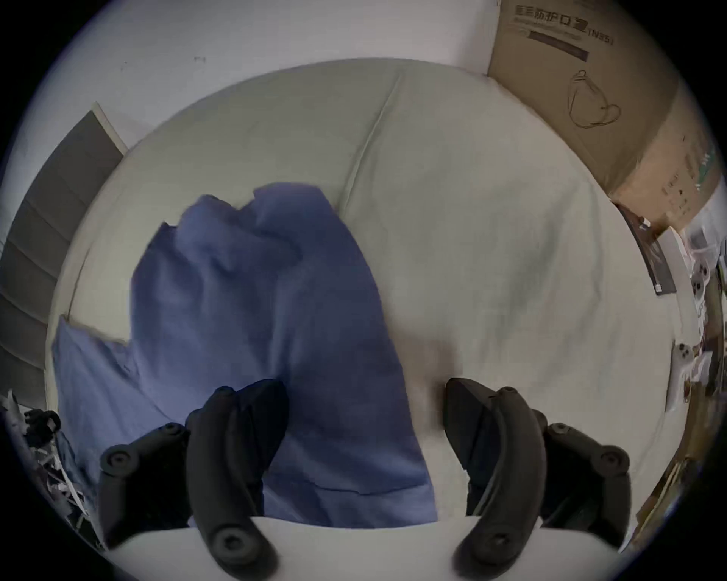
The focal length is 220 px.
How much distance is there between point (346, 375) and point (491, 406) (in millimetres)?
64

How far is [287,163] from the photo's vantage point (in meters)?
0.158

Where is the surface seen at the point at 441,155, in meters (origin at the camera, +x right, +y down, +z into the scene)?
(0.068, -0.118, 0.156)

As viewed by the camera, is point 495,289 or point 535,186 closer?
point 495,289

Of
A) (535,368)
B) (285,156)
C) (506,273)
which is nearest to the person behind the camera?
(535,368)

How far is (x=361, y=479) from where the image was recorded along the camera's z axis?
0.077 metres

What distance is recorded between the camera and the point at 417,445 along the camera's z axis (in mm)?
83

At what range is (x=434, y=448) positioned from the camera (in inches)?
3.21

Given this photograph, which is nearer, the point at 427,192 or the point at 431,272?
the point at 431,272

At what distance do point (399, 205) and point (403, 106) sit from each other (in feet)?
0.608

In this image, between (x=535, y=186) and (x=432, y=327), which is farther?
(x=535, y=186)

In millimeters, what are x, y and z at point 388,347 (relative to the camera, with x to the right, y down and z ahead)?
(12, 27, 100)

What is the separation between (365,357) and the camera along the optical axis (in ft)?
0.320

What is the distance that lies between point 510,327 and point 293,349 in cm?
11.7

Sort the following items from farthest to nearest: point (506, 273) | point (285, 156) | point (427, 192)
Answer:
point (285, 156), point (427, 192), point (506, 273)

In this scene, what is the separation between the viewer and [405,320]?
10.6cm

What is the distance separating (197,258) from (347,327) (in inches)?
4.62

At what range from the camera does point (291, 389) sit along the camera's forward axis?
0.308ft

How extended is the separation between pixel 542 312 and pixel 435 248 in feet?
0.266

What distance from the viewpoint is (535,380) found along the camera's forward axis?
0.089m

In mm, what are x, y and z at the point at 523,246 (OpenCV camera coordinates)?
(110, -31, 120)

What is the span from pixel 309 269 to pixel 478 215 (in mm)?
118

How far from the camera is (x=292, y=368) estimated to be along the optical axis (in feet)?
0.317
